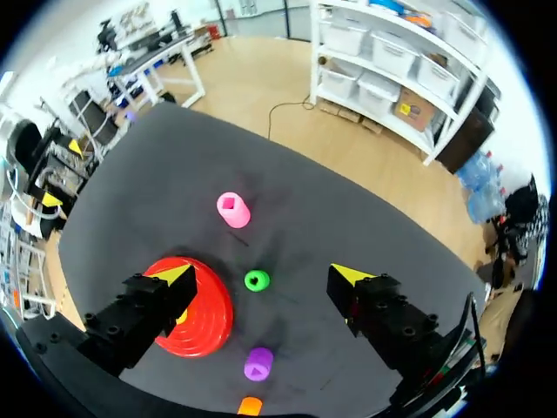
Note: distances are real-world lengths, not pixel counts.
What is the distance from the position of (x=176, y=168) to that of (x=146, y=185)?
0.08 metres

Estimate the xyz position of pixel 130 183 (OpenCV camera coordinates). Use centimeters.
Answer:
(-32.9, -4.8, 35.2)

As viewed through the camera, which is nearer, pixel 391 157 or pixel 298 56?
pixel 391 157

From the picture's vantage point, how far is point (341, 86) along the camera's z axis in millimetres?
1088

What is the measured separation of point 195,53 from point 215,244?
3418 millimetres

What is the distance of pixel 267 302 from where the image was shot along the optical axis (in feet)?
0.78

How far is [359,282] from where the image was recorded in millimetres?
75

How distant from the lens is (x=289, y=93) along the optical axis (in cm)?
148.4

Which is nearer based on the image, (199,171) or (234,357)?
(234,357)

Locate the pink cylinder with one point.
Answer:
[232,211]

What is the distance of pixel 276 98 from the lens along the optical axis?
1467mm

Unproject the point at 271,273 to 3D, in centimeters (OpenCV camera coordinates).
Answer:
(0.6, 10.1, 25.3)

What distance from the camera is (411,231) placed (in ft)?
0.81

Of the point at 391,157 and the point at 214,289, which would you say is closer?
the point at 214,289

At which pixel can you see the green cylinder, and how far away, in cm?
[256, 281], 21.3 cm

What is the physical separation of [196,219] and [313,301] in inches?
9.01

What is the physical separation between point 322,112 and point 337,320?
1487mm

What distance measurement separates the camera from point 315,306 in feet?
0.75

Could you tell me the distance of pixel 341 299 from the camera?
84mm
